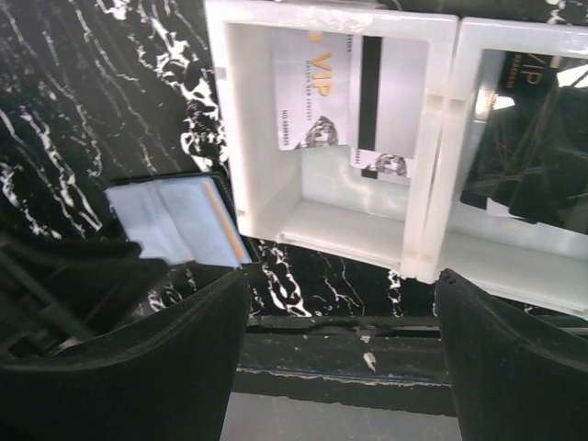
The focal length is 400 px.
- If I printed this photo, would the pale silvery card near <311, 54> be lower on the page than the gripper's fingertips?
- no
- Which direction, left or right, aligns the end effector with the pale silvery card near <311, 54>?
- left
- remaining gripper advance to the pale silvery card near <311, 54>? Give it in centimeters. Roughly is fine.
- approximately 16 cm
